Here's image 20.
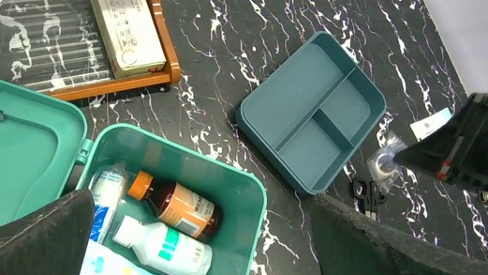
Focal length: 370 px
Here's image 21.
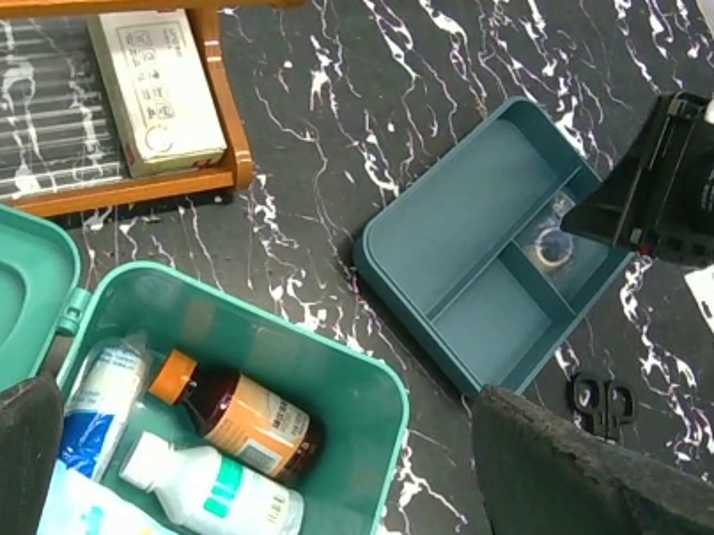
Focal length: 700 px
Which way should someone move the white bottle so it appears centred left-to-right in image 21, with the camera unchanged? Right
